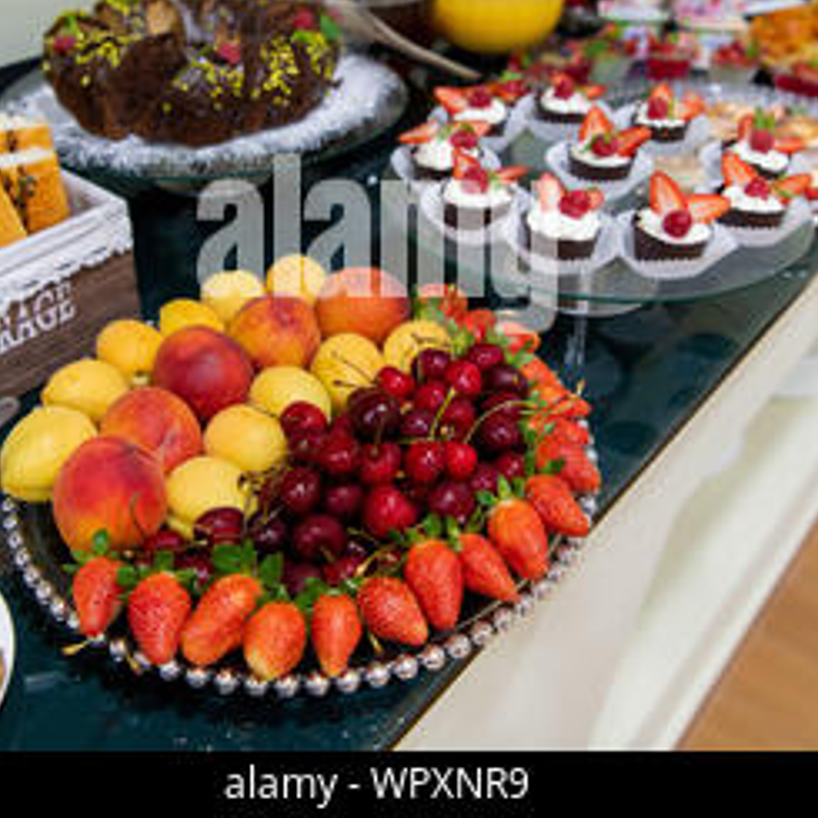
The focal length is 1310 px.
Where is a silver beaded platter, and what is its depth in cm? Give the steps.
Location: (232, 672)
Opposite edges: (25, 585), (519, 619)
Apparent size = sqrt((519 - 25)**2 + (619 - 585)**2) = 495 px
Physical size ~ 27.8 cm
Depth = focal length * physical size / apparent size = 1310 * 27.8 / 495 = 73.6 cm
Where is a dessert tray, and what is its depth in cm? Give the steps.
Location: (232, 158)
Opposite edges: (1, 108), (402, 111)
Apparent size = sqrt((402 - 1)**2 + (111 - 108)**2) = 401 px
Physical size ~ 34.4 cm
Depth = focal length * physical size / apparent size = 1310 * 34.4 / 401 = 112.4 cm
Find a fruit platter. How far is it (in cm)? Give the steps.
Location: (302, 482)
Opposite edges: (8, 515), (589, 455)
Apparent size = sqrt((589 - 8)**2 + (515 - 455)**2) = 584 px
Physical size ~ 34.1 cm
Depth = focal length * physical size / apparent size = 1310 * 34.1 / 584 = 76.5 cm
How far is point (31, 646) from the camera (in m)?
0.73
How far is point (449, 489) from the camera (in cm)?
75.4
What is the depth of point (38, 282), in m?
0.87
